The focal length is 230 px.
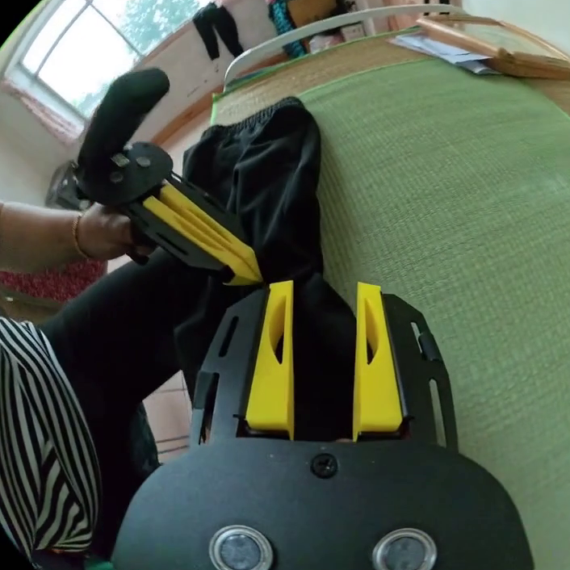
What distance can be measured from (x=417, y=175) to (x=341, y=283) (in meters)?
0.207

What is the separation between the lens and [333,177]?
34.7 cm

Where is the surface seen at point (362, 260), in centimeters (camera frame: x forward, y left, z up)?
(28.3, -10.0, 3.3)

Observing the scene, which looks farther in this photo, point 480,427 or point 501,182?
point 501,182

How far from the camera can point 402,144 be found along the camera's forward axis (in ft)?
1.013

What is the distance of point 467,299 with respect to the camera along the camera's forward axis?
0.205 metres

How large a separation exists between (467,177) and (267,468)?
39.4cm

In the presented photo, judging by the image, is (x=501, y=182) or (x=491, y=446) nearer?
(x=491, y=446)

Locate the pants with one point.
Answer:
[274,164]

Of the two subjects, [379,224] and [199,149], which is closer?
[379,224]

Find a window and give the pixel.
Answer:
(113, 27)

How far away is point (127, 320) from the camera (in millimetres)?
360

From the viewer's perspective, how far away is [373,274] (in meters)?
0.268

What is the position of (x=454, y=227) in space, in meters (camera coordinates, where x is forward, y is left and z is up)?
(0.235, -0.217, 0.079)

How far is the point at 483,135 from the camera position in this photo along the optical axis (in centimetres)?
24.1

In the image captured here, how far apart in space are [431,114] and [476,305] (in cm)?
37.7

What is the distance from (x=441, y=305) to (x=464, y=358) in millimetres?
67

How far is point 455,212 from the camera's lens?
0.238 metres

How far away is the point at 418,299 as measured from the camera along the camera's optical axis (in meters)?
0.234
